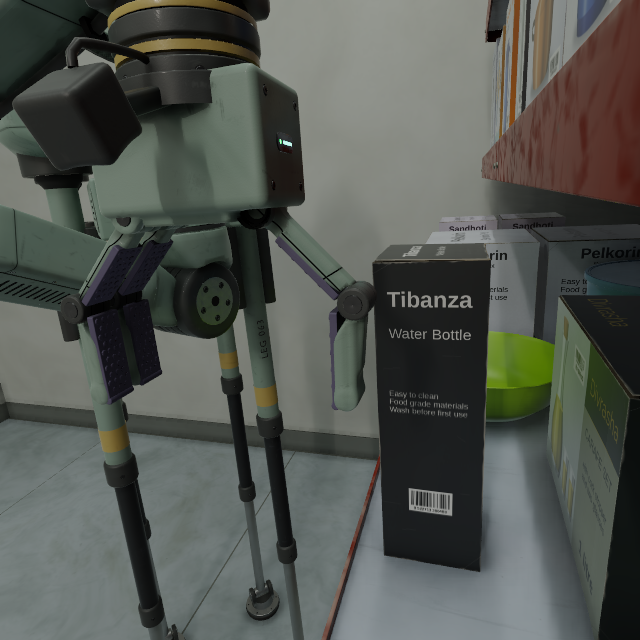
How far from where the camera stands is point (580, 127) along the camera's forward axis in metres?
0.185

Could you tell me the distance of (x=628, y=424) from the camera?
0.876 ft

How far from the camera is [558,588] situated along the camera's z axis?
36.5 cm

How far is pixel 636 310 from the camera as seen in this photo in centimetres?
41.2

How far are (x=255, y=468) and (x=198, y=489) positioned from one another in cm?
25.3

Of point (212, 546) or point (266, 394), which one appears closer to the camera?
point (266, 394)

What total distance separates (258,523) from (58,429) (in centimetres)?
146.3

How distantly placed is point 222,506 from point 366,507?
1473 mm

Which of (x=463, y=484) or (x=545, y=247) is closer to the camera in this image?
(x=463, y=484)

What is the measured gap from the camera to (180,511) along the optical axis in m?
1.755

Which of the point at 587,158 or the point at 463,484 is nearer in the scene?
the point at 587,158

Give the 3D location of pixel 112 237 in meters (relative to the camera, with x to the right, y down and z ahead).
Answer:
(-0.099, -0.039, 0.215)

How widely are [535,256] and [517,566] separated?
1.861 feet

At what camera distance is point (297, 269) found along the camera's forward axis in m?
1.852

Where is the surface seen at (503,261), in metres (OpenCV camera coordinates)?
(0.333, -0.106, 0.820)

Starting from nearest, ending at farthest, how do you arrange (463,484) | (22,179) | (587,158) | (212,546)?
(587,158)
(463,484)
(212,546)
(22,179)

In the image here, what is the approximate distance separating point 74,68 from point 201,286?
479 mm

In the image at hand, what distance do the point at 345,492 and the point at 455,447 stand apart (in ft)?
5.078

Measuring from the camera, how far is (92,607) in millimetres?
1367

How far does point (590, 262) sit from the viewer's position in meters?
0.777

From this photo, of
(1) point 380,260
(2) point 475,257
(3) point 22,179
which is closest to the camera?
(2) point 475,257

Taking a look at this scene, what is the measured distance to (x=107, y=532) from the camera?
1673 millimetres

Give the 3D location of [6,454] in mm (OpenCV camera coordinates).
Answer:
(-1570, 674, 2260)
